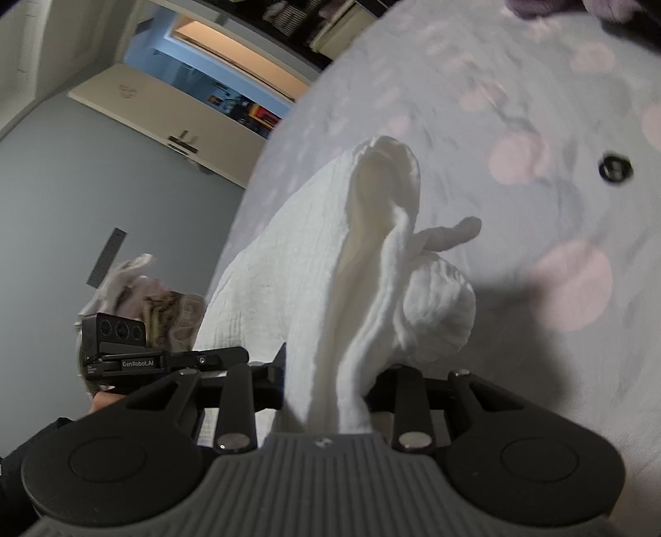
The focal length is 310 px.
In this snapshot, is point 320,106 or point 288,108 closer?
point 320,106

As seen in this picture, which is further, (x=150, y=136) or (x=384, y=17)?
(x=150, y=136)

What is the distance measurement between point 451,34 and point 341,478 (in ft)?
2.30

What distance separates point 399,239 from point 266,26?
285.9cm

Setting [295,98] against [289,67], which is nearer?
[289,67]

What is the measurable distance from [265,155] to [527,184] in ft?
4.49

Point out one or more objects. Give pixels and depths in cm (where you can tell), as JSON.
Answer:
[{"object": "short sleeve", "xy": [442, 298], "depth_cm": 10.0}, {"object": "small black ring", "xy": [616, 167]}]

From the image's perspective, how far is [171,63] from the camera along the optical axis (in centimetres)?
290.8

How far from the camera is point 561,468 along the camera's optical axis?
1.50 inches

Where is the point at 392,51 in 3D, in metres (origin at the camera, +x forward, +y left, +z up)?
(0.654, -0.171, 0.603)

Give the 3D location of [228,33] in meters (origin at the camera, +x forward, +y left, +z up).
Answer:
(1.855, 0.820, 2.008)

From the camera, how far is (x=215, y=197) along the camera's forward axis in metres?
2.28

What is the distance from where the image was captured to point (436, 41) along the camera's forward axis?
47.6 cm

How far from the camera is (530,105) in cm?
23.6

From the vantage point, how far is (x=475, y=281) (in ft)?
0.74

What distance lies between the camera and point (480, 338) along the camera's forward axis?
0.673 ft

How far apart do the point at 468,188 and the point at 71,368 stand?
6.293 feet

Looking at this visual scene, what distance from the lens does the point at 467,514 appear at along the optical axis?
1.35 inches
